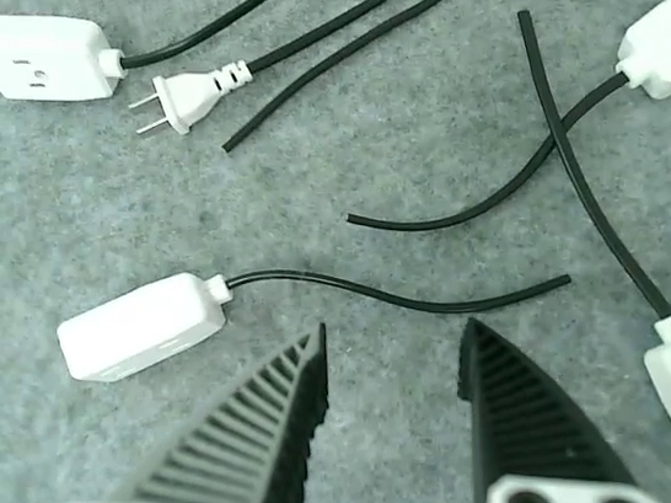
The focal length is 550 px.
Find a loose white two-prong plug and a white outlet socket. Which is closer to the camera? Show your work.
Loose white two-prong plug: pixel (182, 97), depth ≈ 23.2 cm
White outlet socket: pixel (140, 325), depth ≈ 19.0 cm
Compare the depths: 19.0 < 23.2
Closer: white outlet socket
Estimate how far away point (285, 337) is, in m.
0.213
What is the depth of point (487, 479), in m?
0.082
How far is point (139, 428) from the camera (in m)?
0.208
